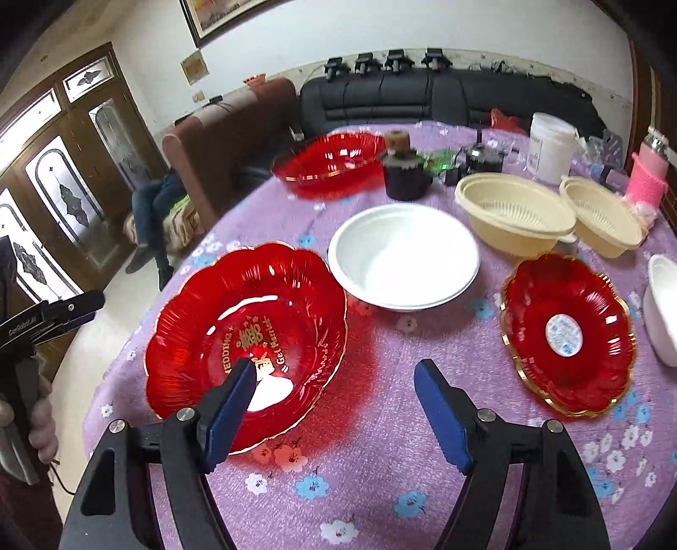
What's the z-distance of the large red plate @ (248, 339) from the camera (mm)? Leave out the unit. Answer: 246
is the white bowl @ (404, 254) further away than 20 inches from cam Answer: No.
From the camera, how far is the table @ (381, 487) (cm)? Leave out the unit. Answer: 14
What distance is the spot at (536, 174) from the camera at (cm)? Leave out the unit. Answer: 31
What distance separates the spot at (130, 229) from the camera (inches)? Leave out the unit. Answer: 73
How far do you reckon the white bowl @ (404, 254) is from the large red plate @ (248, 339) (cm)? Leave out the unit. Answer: 18
